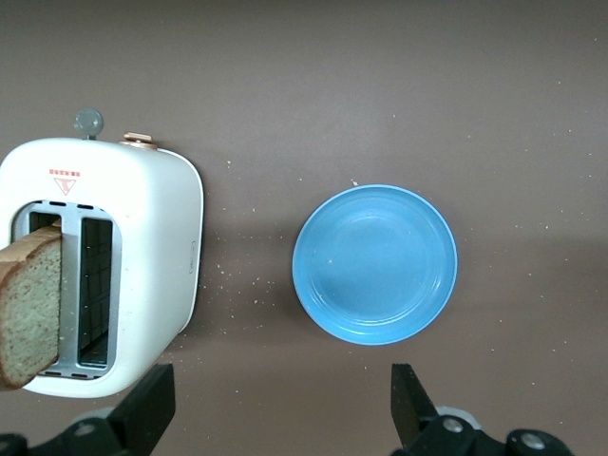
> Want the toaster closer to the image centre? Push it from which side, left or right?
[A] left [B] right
[A] left
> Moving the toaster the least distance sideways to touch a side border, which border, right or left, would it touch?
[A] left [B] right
[A] left
